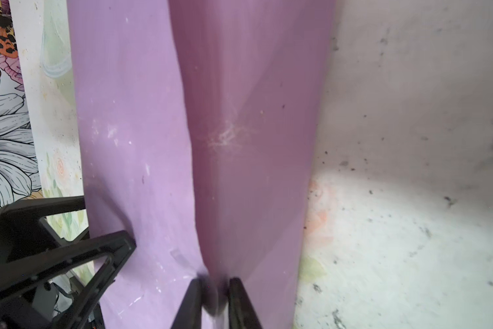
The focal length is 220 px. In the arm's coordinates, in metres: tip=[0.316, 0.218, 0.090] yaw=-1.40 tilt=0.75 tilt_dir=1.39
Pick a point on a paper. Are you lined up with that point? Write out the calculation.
Paper: pixel (127, 92)
Spot straight below the gripper: (211, 290)
Error right in the picture: about -0.045 m
Error up in the picture: about 0.078 m
Picture right, in the arm's axes = (cos(yaw), sin(yaw)) = (cos(-1.40), sin(-1.40)) = (0.170, -0.985)
Picture up, in the arm's axes = (-sin(yaw), cos(yaw)) = (0.985, 0.170)
Move = error right * picture right + error up * picture up = -0.045 * (0.170, -0.985) + 0.078 * (0.985, 0.170) = (0.069, 0.058) m
Target = tip + move = (0.316, 0.218) + (0.069, 0.058) = (0.385, 0.276) m
Distance to move = sqrt(0.069^2 + 0.058^2) = 0.090 m
Lined up (within 0.02 m)? 0.090 >= 0.02, so no
